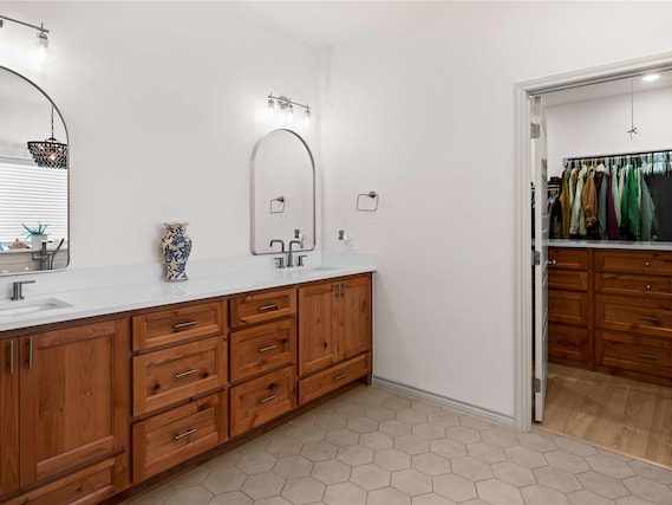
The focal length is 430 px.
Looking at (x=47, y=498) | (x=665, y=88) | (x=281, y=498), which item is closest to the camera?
(x=47, y=498)

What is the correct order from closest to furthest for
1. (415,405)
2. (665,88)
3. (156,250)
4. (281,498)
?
(281,498) < (156,250) < (415,405) < (665,88)

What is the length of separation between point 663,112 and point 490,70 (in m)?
2.57

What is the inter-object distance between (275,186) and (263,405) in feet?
5.11

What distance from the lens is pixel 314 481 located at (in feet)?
6.80

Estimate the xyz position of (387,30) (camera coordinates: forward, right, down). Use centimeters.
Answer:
(315, 37, -161)

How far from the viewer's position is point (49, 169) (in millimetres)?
2035

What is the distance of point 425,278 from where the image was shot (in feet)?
9.94

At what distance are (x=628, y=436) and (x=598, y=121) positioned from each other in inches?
126

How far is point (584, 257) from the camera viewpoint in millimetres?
3586

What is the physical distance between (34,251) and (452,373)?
251cm

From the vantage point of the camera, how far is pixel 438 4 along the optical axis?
285 cm

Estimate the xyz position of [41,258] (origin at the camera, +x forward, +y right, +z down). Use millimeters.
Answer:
(2004, -1393, 28)

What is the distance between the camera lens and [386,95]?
3173 mm

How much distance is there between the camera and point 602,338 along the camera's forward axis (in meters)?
3.54

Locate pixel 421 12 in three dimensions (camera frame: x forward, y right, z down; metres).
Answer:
(2.95, 0.57, -1.62)

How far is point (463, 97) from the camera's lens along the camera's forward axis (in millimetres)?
2807

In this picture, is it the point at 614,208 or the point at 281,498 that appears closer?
the point at 281,498

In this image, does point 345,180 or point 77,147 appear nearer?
point 77,147

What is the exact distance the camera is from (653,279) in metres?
3.33

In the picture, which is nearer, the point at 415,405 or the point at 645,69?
the point at 645,69

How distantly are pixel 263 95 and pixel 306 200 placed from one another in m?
0.85

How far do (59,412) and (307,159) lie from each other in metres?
2.43
